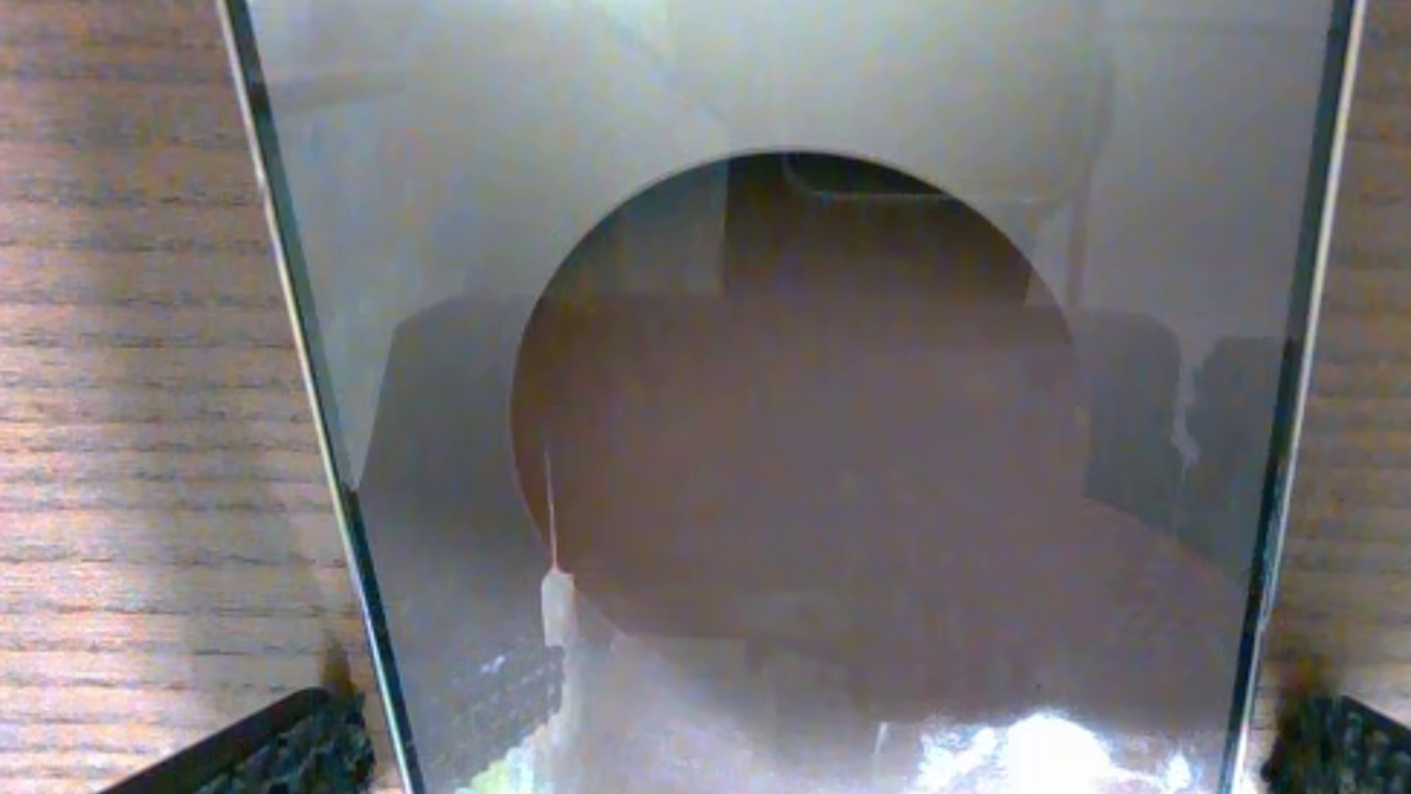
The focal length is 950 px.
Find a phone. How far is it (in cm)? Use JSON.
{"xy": [801, 195], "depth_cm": 6.8}
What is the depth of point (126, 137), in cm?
7.7
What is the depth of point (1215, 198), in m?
0.067
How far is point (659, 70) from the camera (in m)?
0.065
